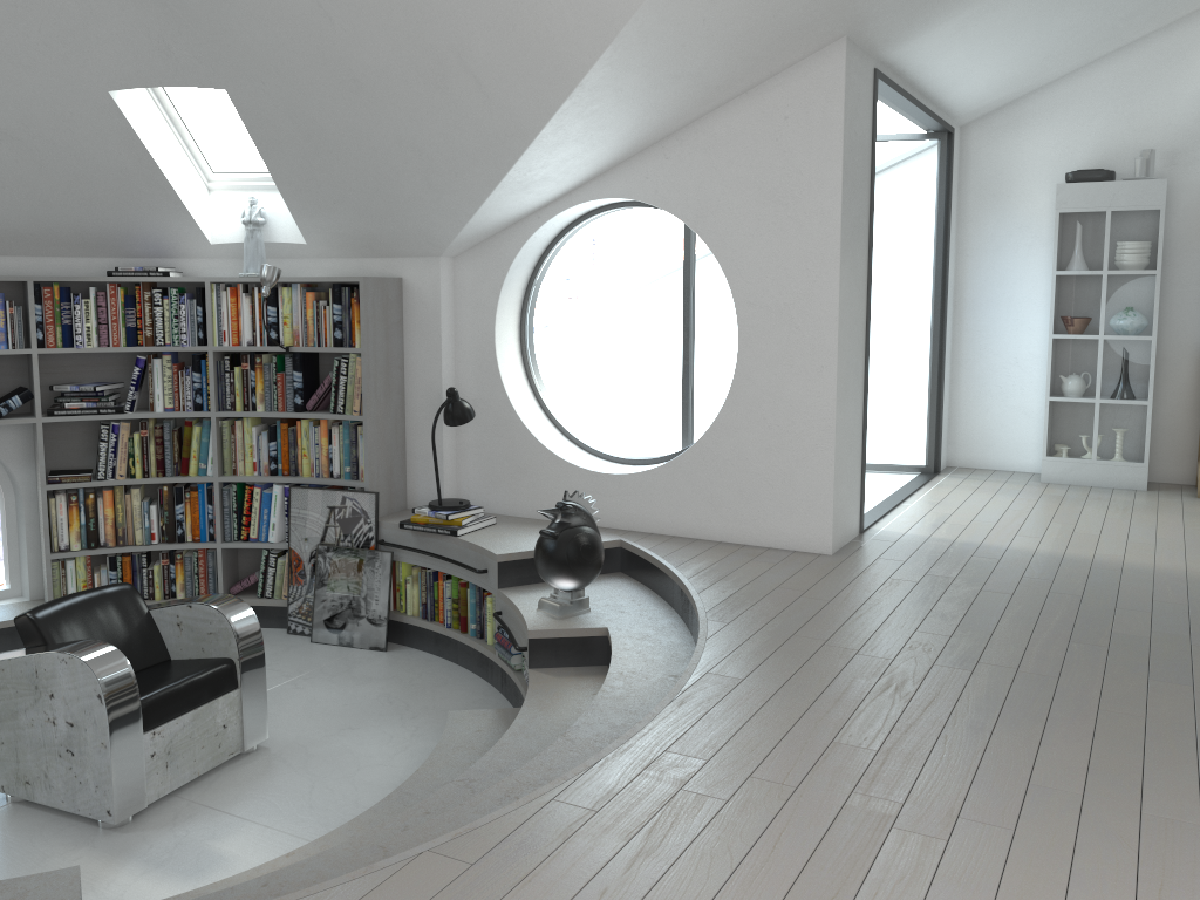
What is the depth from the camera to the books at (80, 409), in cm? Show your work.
Opposite edges: (46, 410), (122, 407)
Physical span parallel to the image plane ≈ 43.6 cm
Apparent span = √((122 - 46)² + (410 - 407)²) = 76 px
Focal length ≈ 1040 px
Depth = focal length × physical span / apparent span = 1040 × 43.6 / 76 = 596.6 cm
